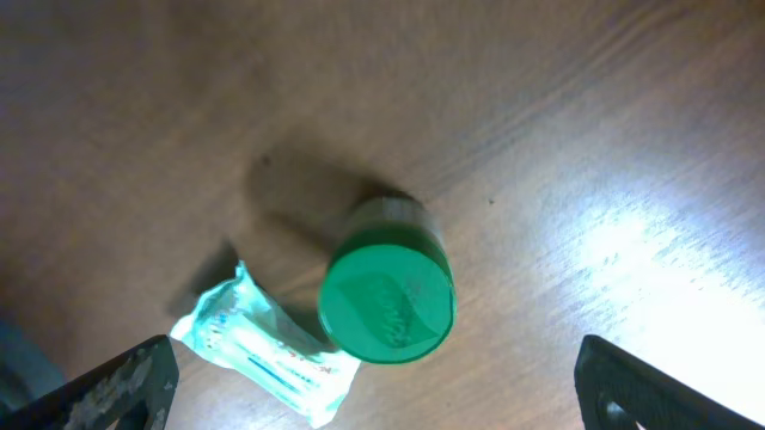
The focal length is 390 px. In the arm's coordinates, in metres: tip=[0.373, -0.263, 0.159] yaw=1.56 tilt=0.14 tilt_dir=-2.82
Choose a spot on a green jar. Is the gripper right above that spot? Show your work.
Green jar: at (386, 296)
Where the gripper would land: (389, 231)
Gap right in the picture: about -0.001 m
Gap up in the picture: about -0.029 m
Picture right, in the arm's axes = (cos(yaw), sin(yaw)) = (cos(1.56), sin(1.56)) = (0.011, 1.000)
Picture up, in the arm's axes = (-sin(yaw), cos(yaw)) = (-1.000, 0.011)
Move = gap right * picture right + gap up * picture up = -0.001 * (0.011, 1.000) + (-0.029) * (-1.000, 0.011) = (0.029, -0.001) m
Goal = tip + move = (0.373, -0.263) + (0.029, -0.001) = (0.402, -0.264) m
Length of the move = sqrt(0.029^2 + (-0.001)^2) = 0.029 m
Lined up (within 0.02 m)? 0.029 >= 0.02, so no
